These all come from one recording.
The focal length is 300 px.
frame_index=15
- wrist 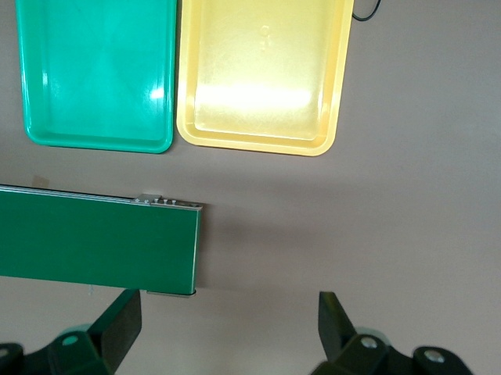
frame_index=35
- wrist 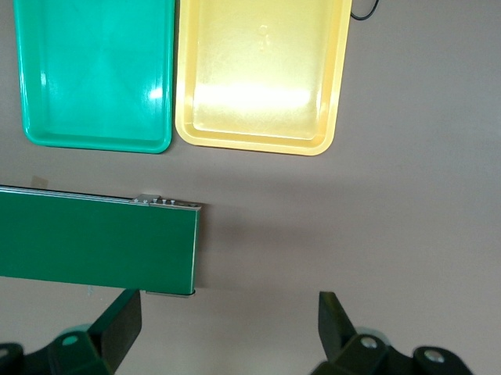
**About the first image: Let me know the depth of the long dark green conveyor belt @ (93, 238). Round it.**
50 cm

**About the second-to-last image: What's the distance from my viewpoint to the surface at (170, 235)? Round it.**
50 cm

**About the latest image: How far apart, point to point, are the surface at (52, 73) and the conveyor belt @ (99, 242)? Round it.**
30 cm

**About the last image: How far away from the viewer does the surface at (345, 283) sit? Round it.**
58 cm

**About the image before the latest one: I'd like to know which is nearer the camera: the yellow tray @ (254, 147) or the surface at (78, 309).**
the yellow tray @ (254, 147)

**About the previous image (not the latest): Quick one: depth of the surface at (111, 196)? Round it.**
56 cm

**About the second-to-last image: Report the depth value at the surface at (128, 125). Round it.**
53 cm

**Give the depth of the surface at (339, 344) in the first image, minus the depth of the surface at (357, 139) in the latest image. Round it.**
-42 cm

